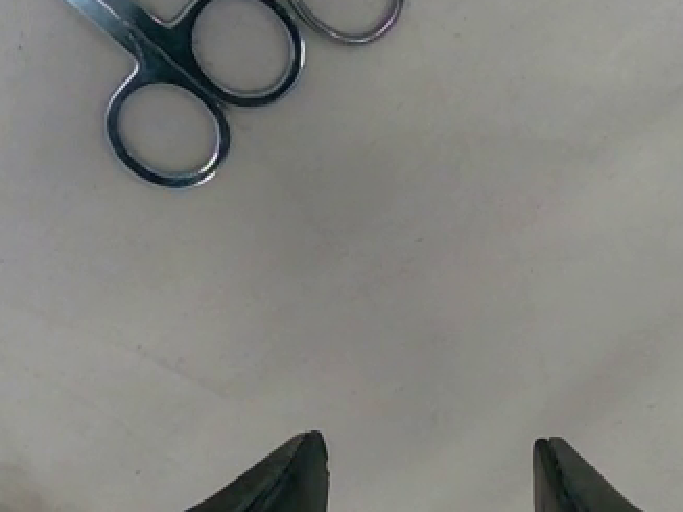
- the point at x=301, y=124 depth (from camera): 20.9 cm
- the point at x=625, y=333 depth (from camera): 24.2 cm
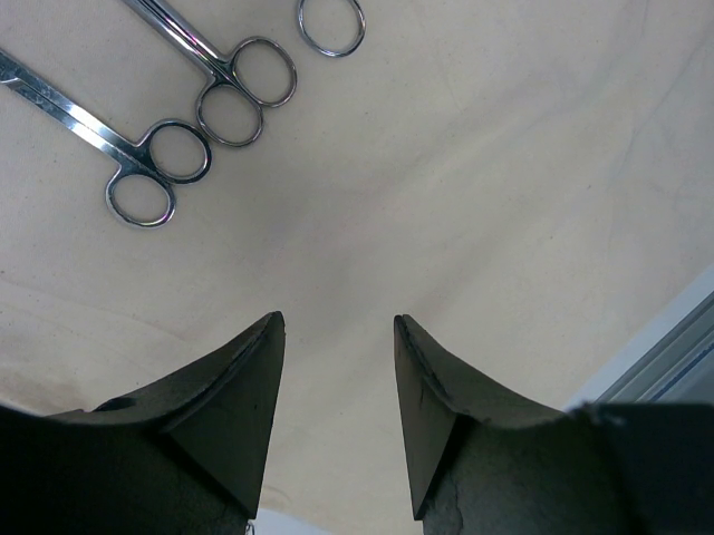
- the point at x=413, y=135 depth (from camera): 21.8 cm
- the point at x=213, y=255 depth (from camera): 21.1 cm
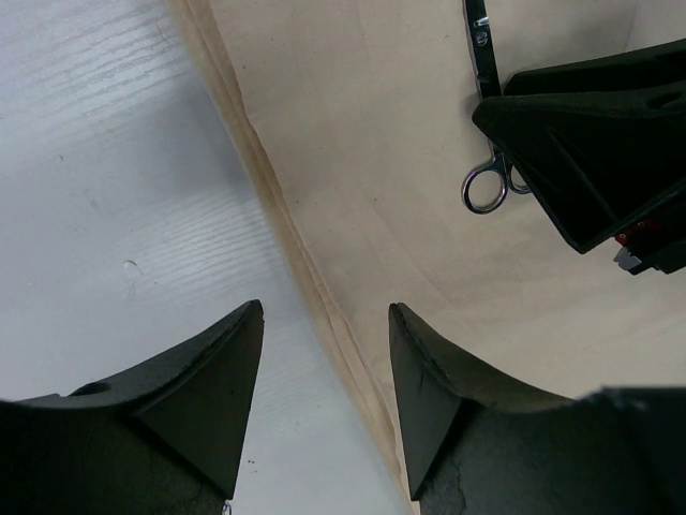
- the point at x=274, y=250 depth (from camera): 21.9 cm
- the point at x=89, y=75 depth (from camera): 16.4 cm
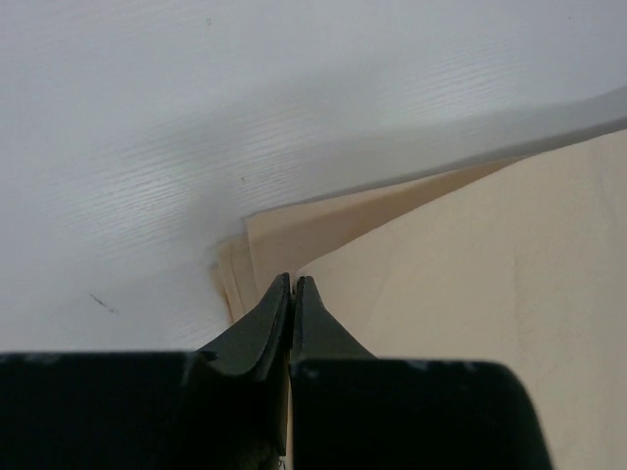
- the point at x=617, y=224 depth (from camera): 29.9 cm
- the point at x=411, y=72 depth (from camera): 25.5 cm
